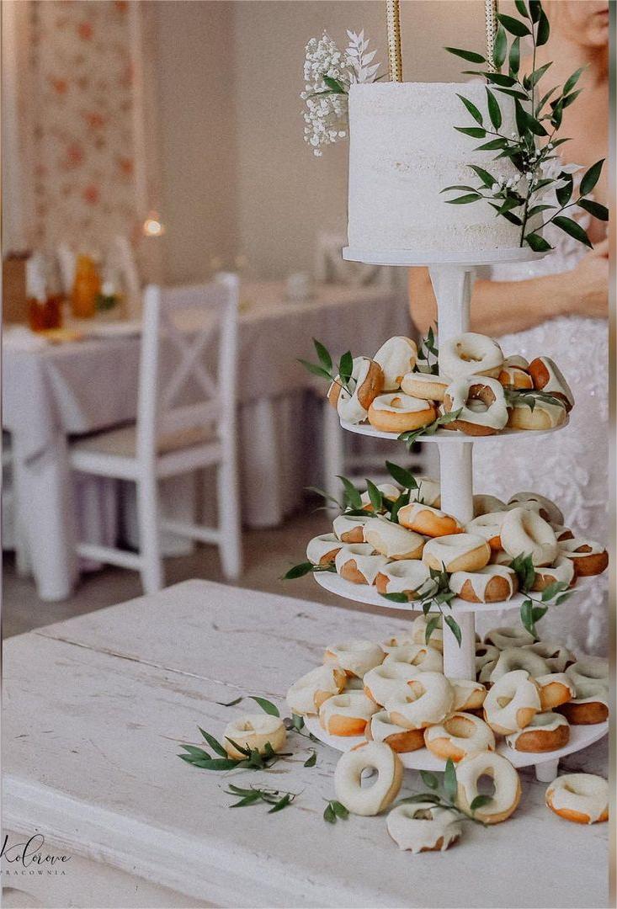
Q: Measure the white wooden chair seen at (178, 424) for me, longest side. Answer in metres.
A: 0.83 metres
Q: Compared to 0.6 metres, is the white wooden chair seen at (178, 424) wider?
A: nope
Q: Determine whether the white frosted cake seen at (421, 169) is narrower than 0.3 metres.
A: yep
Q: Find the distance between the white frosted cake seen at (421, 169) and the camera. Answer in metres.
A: 1.80 metres
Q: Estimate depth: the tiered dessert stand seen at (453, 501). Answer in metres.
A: 1.89 metres
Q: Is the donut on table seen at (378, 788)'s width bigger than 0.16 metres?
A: nope
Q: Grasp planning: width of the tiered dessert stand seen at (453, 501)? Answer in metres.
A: 0.29 metres
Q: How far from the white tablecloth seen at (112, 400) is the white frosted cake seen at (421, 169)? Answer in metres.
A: 2.94 metres
